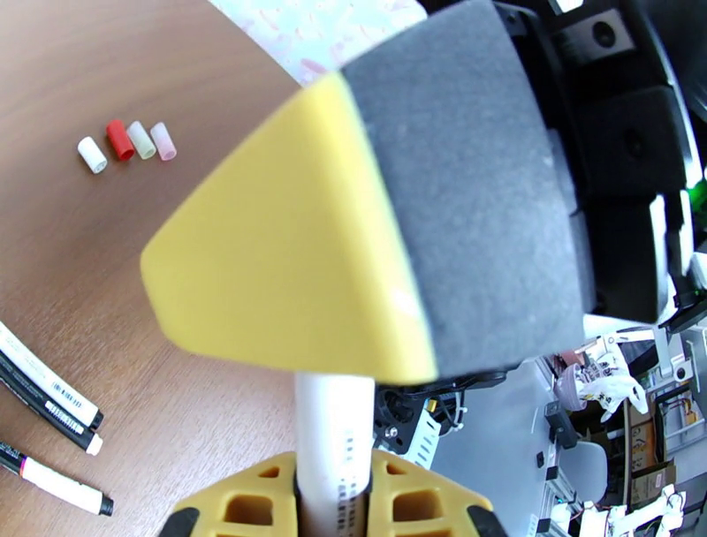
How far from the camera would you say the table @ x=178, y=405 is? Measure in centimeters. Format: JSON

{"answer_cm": 23.4}

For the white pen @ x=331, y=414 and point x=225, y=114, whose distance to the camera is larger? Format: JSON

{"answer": "point x=225, y=114"}

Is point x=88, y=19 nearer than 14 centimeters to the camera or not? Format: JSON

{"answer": false}

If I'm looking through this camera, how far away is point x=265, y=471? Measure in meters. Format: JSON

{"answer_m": 0.077}

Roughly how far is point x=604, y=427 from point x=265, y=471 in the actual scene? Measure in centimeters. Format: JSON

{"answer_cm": 337.7}

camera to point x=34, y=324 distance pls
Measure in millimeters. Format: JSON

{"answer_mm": 182}

